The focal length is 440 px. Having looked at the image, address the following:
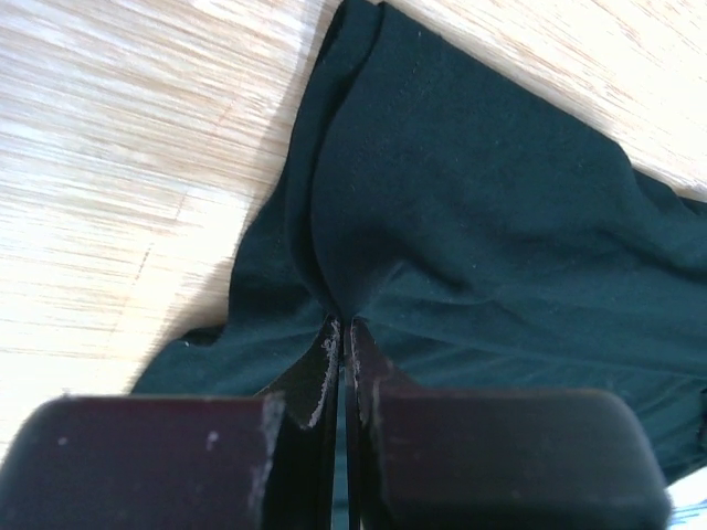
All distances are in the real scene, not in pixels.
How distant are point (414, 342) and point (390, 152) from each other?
0.12 m

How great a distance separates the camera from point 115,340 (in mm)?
180

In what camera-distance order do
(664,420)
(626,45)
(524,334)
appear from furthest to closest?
(664,420)
(524,334)
(626,45)

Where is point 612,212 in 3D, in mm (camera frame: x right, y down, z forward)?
(124, -26, 207)

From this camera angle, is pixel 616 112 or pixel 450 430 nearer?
pixel 450 430

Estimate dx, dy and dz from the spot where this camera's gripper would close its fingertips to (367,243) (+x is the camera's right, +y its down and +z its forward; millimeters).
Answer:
(9, -28, 36)

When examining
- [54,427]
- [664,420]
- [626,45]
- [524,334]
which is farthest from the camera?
[664,420]

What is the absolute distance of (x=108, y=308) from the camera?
0.556 feet

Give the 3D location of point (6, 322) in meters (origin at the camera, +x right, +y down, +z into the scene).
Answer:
(-0.131, 0.021, 0.161)

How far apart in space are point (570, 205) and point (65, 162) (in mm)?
202

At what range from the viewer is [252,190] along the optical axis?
155 millimetres

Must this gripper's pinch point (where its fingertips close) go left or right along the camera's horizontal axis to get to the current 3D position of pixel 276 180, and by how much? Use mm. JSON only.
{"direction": "left", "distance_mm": 25}

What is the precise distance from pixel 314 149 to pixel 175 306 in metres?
0.09

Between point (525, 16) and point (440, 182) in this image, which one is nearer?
point (525, 16)

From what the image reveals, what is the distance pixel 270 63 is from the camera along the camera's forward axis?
131 mm

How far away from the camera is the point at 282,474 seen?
0.119 ft

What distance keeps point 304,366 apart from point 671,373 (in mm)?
395

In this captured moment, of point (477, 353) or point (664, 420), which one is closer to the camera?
point (477, 353)

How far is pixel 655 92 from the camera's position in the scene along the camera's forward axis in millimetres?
177

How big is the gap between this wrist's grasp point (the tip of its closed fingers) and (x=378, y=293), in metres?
0.05

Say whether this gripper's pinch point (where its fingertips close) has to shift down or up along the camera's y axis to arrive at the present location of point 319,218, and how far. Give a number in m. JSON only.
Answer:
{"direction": "up", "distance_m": 0.037}

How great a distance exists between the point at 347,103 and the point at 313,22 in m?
0.03

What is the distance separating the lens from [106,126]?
0.423 feet

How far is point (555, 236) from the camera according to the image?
0.700 ft

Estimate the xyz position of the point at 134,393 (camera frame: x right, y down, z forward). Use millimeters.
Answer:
(-102, 59, 200)

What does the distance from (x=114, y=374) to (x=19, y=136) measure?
0.360 ft

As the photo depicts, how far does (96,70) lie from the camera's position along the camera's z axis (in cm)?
11.9
